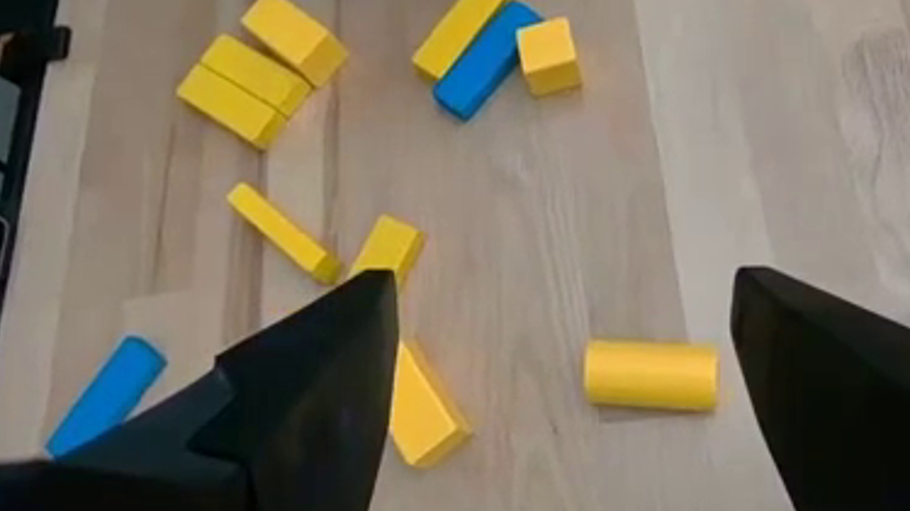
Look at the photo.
In what sideways direction, relative to this photo, does the short yellow block at (278, 20) have to be moved to line up with the gripper? Answer: right
The short yellow block at (278, 20): which way does the blue block at (482, 64) have to move to get there, right or left? Answer: left
